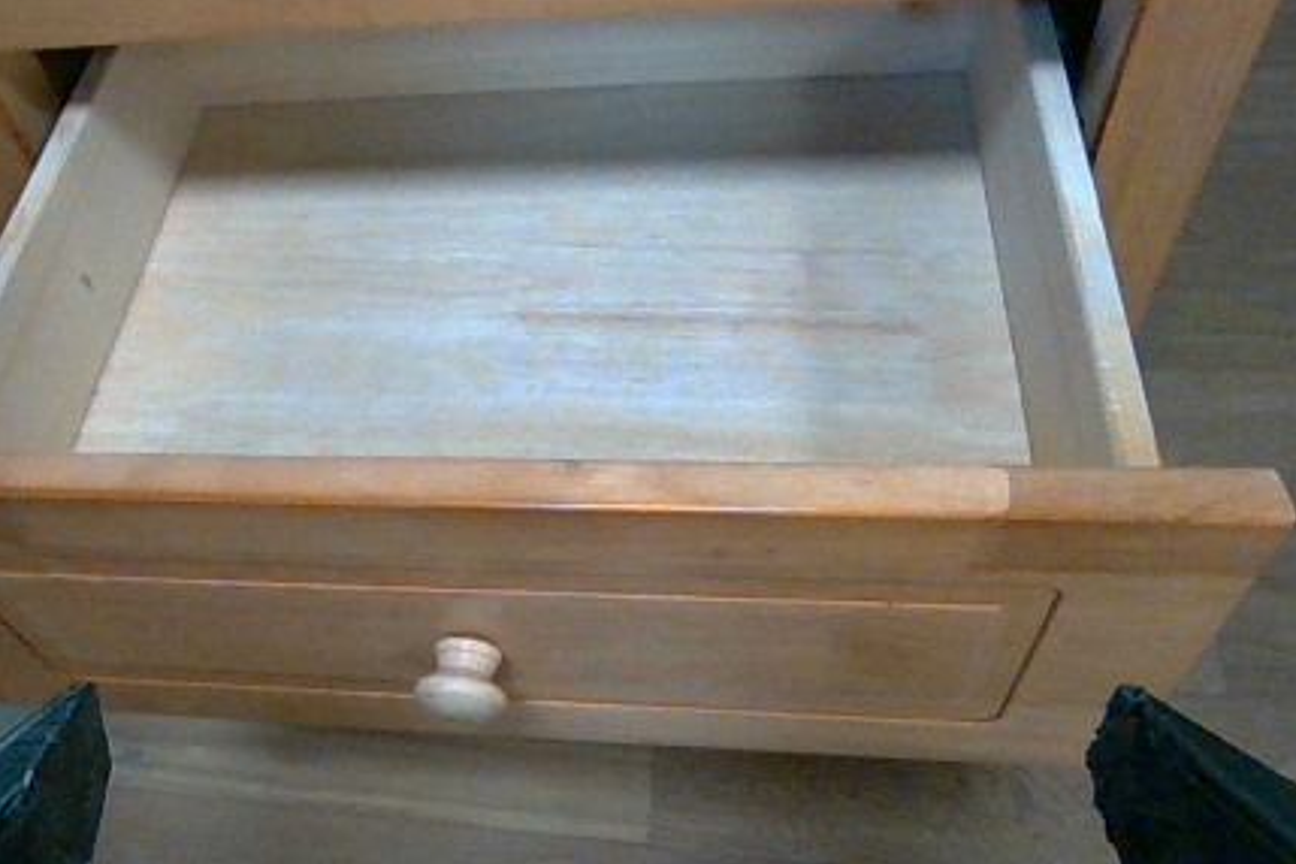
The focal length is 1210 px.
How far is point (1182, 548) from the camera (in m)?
0.262
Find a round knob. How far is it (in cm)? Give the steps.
Location: (463, 675)
Edges: (458, 719), (467, 638)
Size in the image = √((467 - 458)² + (719 - 638)²) = 81 px
Physical size ≈ 2.2 cm
Depth = focal length · physical size / size in the image = 1210 · 2.2 / 81 = 32.9 cm
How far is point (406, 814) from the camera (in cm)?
66.7
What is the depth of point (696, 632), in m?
0.320
